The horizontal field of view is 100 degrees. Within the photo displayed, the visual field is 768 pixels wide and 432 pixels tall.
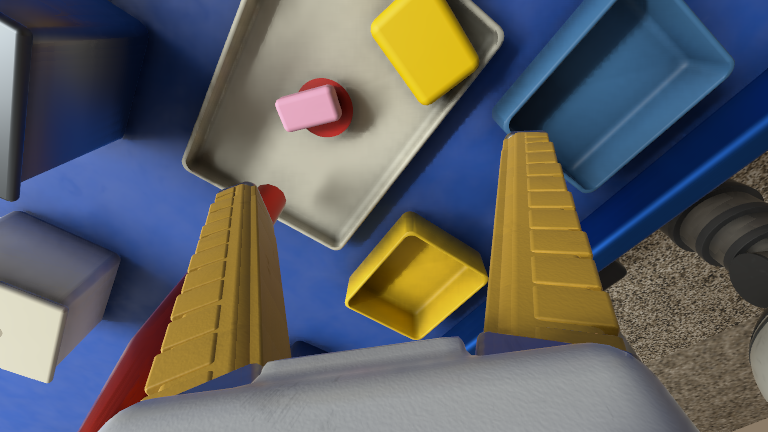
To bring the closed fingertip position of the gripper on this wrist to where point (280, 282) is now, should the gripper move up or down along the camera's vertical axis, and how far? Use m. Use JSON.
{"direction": "down", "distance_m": 0.044}

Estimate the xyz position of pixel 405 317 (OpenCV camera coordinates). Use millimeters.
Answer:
(28, 130, 418)

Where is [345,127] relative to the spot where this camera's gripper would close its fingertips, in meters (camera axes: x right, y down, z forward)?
(-0.032, -0.061, 0.122)

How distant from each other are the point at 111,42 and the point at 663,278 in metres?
1.915

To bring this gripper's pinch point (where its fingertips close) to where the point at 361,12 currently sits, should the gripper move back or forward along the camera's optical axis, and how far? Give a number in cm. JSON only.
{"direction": "forward", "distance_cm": 9.0}

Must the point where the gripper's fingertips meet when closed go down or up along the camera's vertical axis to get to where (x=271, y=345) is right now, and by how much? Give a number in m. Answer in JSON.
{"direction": "down", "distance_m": 0.050}

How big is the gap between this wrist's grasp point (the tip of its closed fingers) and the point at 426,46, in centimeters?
13.2

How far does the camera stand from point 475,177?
0.333 meters

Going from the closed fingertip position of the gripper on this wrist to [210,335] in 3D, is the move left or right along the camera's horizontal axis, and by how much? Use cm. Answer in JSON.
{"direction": "left", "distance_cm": 3.9}

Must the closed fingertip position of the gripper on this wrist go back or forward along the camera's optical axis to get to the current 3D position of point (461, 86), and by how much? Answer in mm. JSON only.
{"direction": "forward", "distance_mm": 103}

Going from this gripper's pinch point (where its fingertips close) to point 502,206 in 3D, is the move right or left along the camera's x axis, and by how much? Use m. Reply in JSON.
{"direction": "right", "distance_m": 0.039}

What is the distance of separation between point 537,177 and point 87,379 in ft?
2.519

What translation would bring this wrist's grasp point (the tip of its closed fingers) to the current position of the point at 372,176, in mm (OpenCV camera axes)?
(-10, -23, 164)

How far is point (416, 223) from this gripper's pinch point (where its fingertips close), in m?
0.172

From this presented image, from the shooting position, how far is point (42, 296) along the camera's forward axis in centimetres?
32.8

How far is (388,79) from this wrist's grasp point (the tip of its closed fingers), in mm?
154

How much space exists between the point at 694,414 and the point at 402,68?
113.21 inches

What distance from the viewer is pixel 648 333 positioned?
162.5cm

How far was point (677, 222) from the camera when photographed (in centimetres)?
67.8

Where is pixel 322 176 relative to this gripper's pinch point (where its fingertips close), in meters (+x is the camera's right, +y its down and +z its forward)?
(-0.061, -0.023, 0.166)
